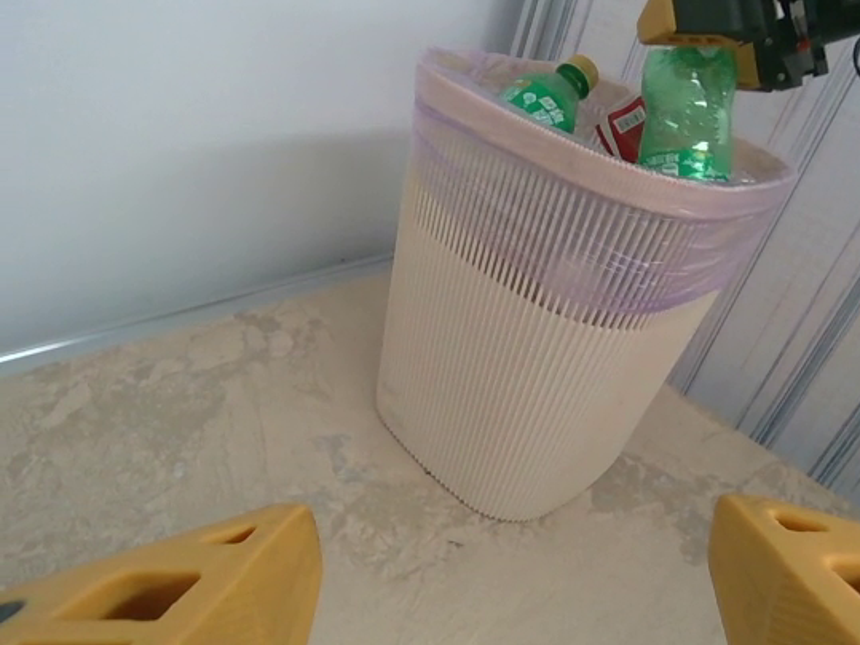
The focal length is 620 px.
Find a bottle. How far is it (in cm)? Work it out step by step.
Position in the image: (690, 83)
Opposite edges: (646, 109), (729, 115)
Apparent size = sqrt((729 - 646)^2 + (115 - 109)^2) = 83 px
Physical size ≈ 5.1 cm
Depth = focal length * physical size / apparent size = 620 * 5.1 / 83 = 38.1 cm
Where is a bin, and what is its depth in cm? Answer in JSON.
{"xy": [562, 270], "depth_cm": 36.3}
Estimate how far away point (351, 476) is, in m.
0.486
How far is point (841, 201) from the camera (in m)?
0.639
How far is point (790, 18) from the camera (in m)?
0.349
